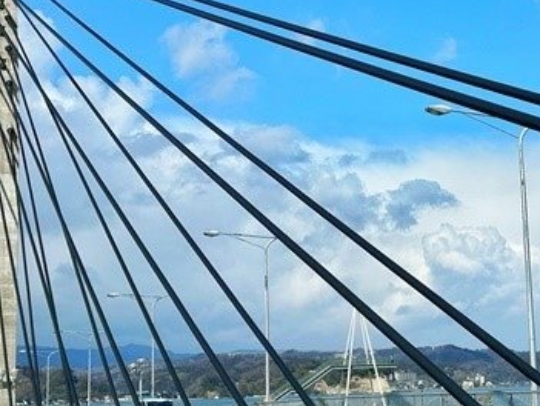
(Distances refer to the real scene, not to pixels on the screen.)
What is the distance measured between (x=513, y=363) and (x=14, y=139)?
3538 cm

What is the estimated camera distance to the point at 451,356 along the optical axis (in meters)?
76.6

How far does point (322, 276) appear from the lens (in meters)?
16.2

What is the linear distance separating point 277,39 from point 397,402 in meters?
20.1

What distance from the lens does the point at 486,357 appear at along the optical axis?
64.1 meters

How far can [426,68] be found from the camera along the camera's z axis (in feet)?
42.7

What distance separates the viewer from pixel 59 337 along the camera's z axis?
34.0 m

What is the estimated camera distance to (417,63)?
13.3m

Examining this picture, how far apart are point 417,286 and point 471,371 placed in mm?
60552

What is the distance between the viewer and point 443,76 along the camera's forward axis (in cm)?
1252

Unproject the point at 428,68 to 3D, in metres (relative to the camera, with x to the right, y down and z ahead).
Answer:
(1.63, -1.39, 12.98)

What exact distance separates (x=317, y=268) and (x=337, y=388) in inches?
1331

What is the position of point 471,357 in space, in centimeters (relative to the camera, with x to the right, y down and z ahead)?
(1162, 893, 7259)

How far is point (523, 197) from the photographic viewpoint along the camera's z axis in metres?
30.1

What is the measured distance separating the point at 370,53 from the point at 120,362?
14.9 meters

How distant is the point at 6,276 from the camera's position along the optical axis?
45.2 metres

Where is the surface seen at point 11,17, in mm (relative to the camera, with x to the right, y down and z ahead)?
(-8462, -6093, 42346)
